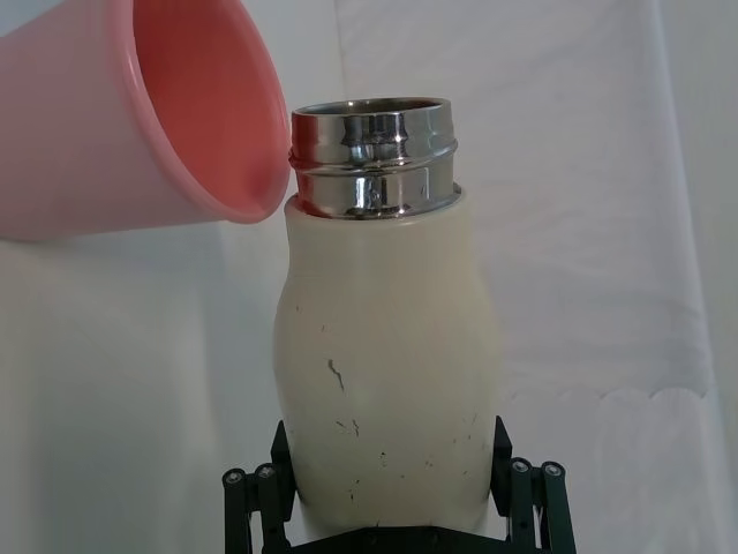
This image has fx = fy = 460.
more remote of the spot at pixel (262, 476) and the spot at pixel (688, 266): The spot at pixel (688, 266).
the spot at pixel (575, 200) vs the spot at pixel (269, 469) nearer: The spot at pixel (269, 469).
proximity winner the spot at pixel (134, 432) vs the spot at pixel (446, 516): The spot at pixel (446, 516).
camera range to the spot at pixel (32, 119): 0.10 m.
Euclidean the spot at pixel (134, 432)–the spot at pixel (262, 476): 0.06 m.
